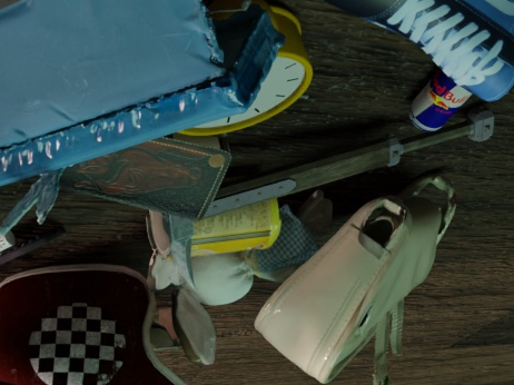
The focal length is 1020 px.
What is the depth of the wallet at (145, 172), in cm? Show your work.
Endpoints: (65, 169), (214, 198)
Actual size ≈ 11.4 cm
Apparent size = sqrt((214 - 65)^2 + (198 - 169)^2) = 152 px
Depth = focal length * actual size / apparent size = 1020 * 11.4 / 152 = 76.5 cm
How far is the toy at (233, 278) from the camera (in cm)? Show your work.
Endpoints: (145, 219), (332, 219)
Actual size ≈ 18.1 cm
Apparent size = 332 - 145 = 187 px
Depth = focal length * actual size / apparent size = 1020 * 18.1 / 187 = 98.7 cm
